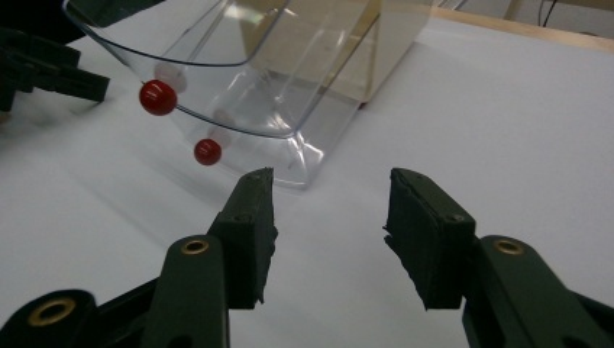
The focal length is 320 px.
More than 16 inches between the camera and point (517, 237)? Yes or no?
no
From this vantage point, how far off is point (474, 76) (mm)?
About 301 millimetres.
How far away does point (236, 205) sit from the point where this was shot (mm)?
81 millimetres or so.
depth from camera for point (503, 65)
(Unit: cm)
Depth: 31.1 centimetres.
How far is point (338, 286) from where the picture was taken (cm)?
17.2 centimetres.
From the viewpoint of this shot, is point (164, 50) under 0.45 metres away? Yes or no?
yes
